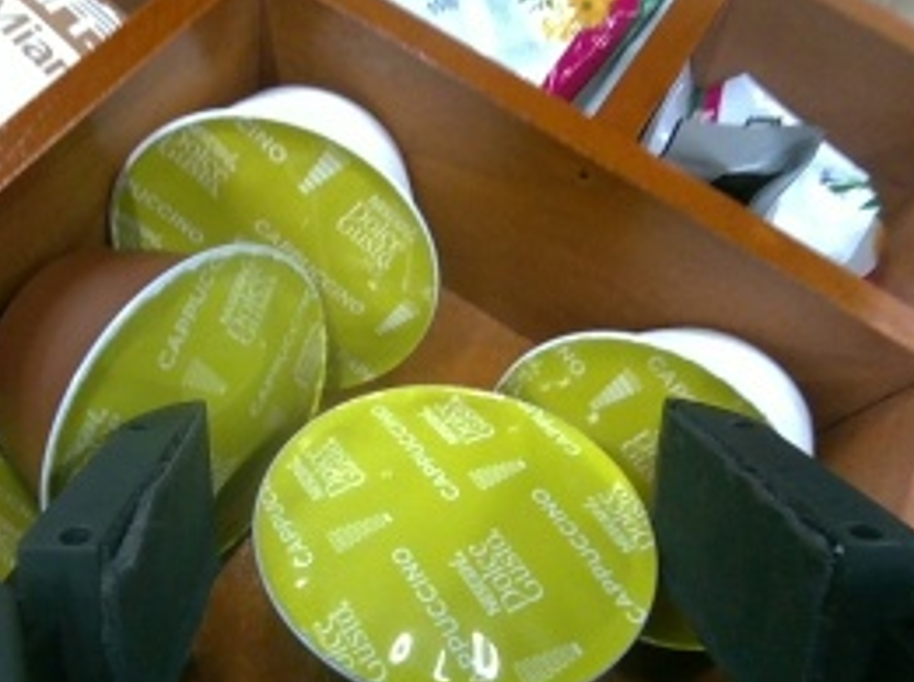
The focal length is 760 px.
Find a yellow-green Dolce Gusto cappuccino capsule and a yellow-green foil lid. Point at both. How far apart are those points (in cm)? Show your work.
Yellow-green Dolce Gusto cappuccino capsule: pixel (457, 540), depth ~ 9.8 cm
Yellow-green foil lid: pixel (229, 176), depth ~ 11.0 cm
Gap across the image ~ 6.0 cm
Depth gap = 11.0 - 9.8 = 1.2 cm
Total distance = sqrt(gap across the image**2 + depth gap**2) = sqrt(6.0**2 + 1.2**2) = 6.1 cm
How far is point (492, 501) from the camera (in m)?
0.10
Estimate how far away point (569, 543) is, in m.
0.10
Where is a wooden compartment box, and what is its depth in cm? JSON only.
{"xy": [590, 239], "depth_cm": 12.5}
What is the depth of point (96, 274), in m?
0.10
